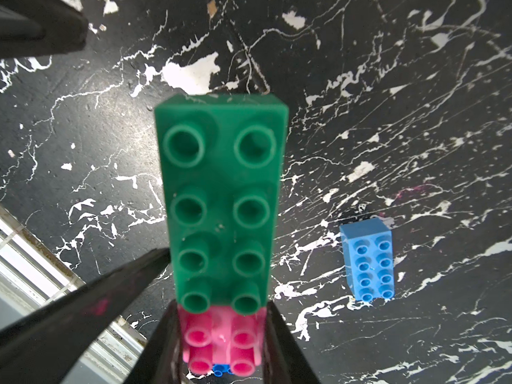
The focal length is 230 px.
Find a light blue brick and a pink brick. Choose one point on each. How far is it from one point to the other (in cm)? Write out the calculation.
Light blue brick: pixel (365, 235), depth: about 18.1 cm
Pink brick: pixel (221, 335), depth: about 8.3 cm
Offset in the image plane: about 11.3 cm
Depth offset = 18.1 - 8.3 = 9.8 cm
Distance = sqrt(offset in the image plane^2 + depth offset^2) = sqrt(11.3^2 + 9.8^2) = 15.0 cm
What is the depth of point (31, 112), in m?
0.18
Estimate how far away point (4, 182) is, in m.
0.21
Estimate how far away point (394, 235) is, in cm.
20.0
